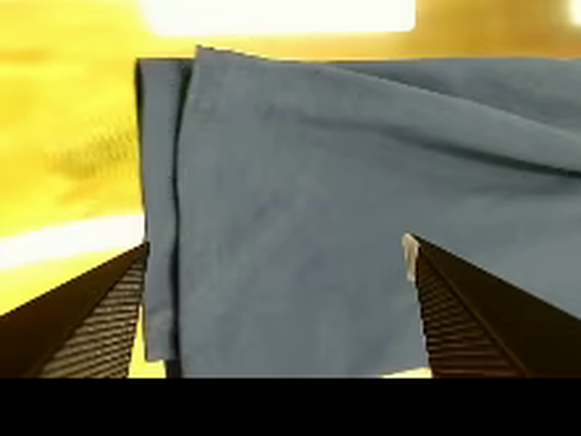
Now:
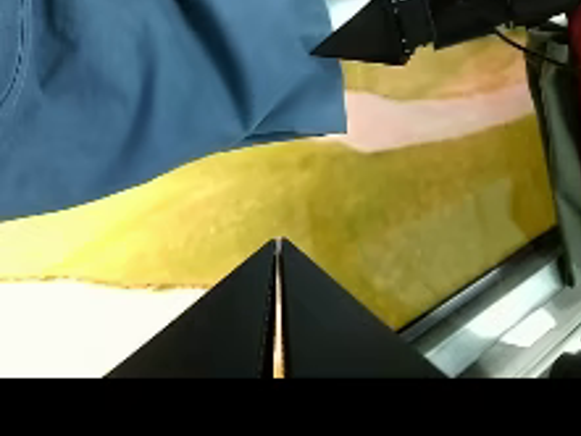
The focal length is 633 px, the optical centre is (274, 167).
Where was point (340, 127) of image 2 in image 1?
out of view
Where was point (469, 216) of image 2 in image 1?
out of view
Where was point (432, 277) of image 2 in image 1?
out of view
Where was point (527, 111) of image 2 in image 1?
out of view
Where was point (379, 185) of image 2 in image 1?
out of view
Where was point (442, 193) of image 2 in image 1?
out of view
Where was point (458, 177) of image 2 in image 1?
out of view
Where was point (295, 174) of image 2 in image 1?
out of view
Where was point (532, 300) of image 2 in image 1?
out of view
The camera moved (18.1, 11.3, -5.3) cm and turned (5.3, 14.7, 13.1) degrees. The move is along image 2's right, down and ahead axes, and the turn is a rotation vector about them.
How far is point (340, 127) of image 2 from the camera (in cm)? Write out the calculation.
In image 1: out of view, so can't triangulate
Depth by eye ≈ 57.8 cm
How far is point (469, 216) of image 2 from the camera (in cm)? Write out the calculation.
In image 1: out of view, so can't triangulate
Depth by eye ≈ 74.5 cm
